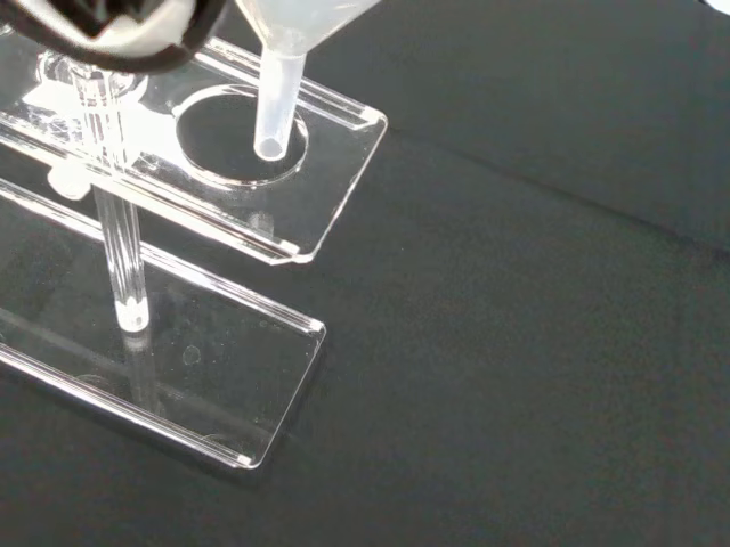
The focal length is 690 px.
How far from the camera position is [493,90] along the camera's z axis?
57.5 cm

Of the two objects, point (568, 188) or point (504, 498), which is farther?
point (568, 188)

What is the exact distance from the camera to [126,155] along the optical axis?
233mm

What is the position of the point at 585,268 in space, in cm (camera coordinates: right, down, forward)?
(15.3, -0.4, 49.1)

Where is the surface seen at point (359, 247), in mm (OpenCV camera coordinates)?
(-6, -18, 461)

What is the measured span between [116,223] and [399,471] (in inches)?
7.77

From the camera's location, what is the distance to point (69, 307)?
0.395 meters

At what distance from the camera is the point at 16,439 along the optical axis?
35.3 cm

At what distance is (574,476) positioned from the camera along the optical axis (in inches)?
15.90

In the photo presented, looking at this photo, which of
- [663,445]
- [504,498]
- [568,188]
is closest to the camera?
[504,498]

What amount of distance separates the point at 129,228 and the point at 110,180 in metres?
0.092

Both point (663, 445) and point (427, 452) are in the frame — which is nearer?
point (427, 452)

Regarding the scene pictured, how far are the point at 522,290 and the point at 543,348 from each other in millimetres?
44

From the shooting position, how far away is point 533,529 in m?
0.382

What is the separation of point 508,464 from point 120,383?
220 millimetres

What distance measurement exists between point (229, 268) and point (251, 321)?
0.132 feet

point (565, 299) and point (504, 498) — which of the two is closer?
point (504, 498)

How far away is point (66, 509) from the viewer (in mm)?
340

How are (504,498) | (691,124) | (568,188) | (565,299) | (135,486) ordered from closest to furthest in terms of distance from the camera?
(135,486) → (504,498) → (565,299) → (568,188) → (691,124)

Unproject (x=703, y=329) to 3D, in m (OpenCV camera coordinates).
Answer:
(0.230, 0.038, 0.483)

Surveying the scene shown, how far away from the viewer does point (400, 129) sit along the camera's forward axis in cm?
52.9

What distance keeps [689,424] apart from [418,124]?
28.2cm

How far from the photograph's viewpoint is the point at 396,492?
1.237ft
